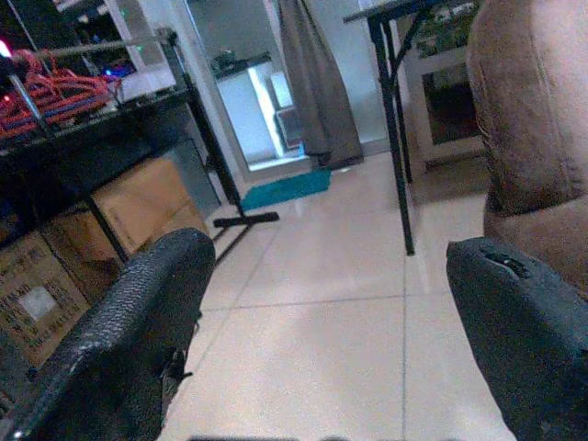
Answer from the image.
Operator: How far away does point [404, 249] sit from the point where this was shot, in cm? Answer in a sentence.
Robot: Point [404, 249] sits 116.1 centimetres from the camera.
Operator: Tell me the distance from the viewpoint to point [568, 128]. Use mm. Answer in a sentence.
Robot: Point [568, 128] is at a depth of 504 millimetres.
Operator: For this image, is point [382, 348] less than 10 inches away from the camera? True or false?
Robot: false
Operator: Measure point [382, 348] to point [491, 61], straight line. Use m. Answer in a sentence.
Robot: The vector from point [382, 348] to point [491, 61] has a length of 0.631 metres.
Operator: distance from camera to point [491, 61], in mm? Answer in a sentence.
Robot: Relative to the camera, point [491, 61] sits at a depth of 524 millimetres.
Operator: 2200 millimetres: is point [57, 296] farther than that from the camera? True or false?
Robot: false
